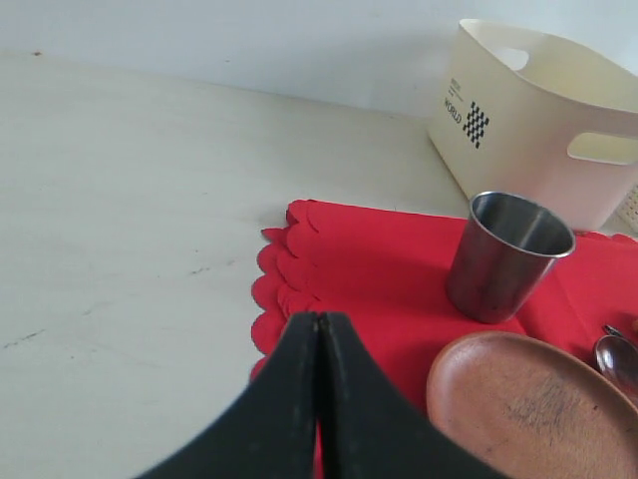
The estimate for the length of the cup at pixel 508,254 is 0.096 meters.
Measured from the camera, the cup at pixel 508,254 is 0.329 meters away.
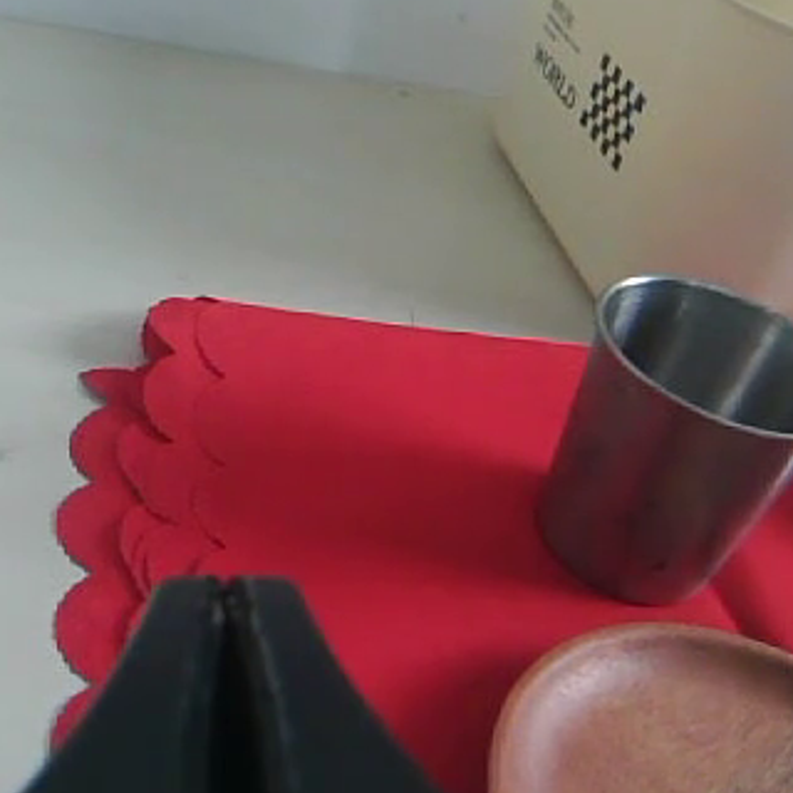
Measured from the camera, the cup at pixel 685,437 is 0.330 meters away.
